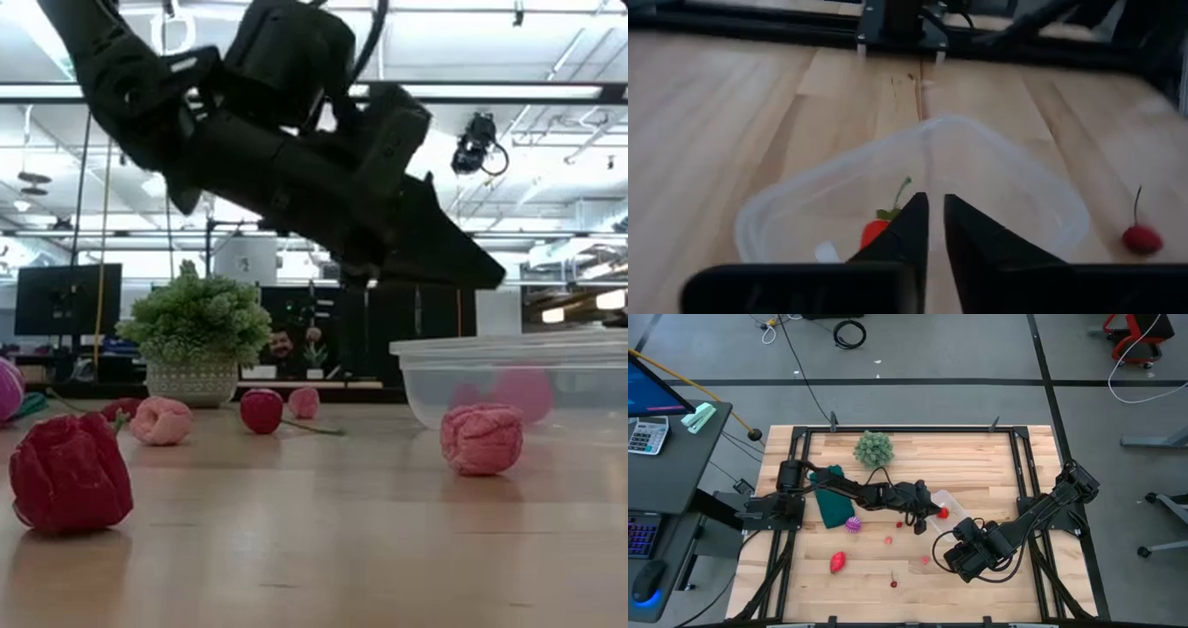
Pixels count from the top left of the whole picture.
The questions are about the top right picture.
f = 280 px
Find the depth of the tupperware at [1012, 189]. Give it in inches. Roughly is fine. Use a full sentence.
From where the picture was taken, the tupperware at [1012, 189] is about 10 inches away.
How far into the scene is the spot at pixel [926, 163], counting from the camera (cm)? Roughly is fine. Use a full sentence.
The distance from the camera to the spot at pixel [926, 163] is 26 centimetres.
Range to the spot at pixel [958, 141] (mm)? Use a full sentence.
The z-distance from the camera to the spot at pixel [958, 141] is 280 millimetres.
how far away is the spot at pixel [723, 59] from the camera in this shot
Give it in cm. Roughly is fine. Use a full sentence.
The spot at pixel [723, 59] lies at roughly 35 centimetres from the camera.
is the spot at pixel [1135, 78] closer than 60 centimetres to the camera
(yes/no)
yes
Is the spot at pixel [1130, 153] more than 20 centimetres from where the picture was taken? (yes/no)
yes
